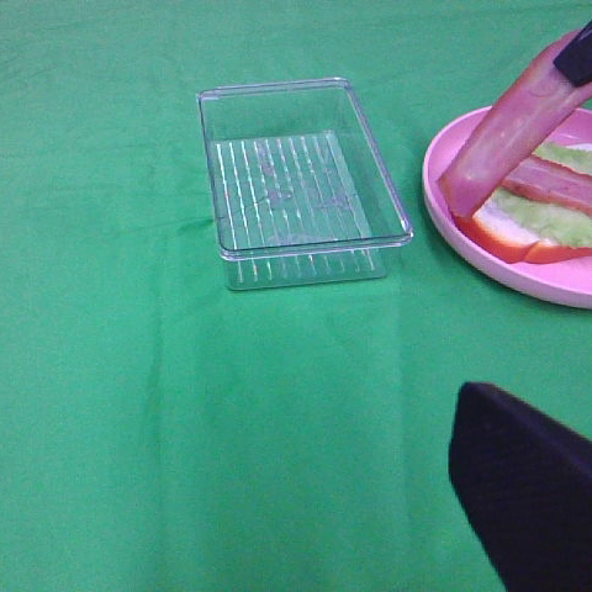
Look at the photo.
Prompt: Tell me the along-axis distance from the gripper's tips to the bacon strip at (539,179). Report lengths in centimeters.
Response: 35.6 centimeters

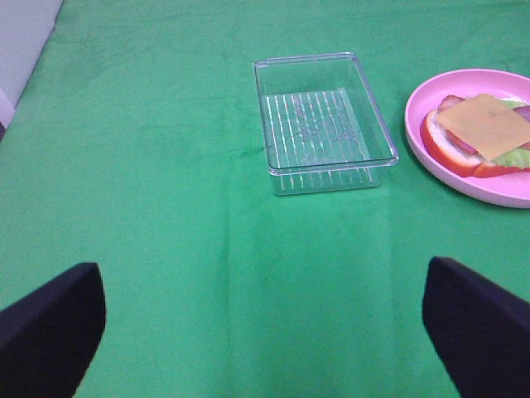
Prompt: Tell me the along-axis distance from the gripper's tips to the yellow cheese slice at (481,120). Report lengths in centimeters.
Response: 36.0 centimeters

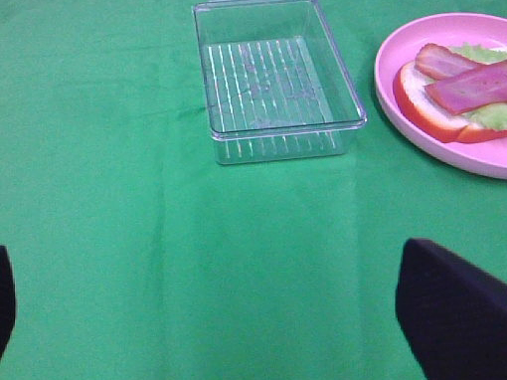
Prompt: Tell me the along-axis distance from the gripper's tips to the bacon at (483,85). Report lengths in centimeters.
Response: 34.6 centimeters

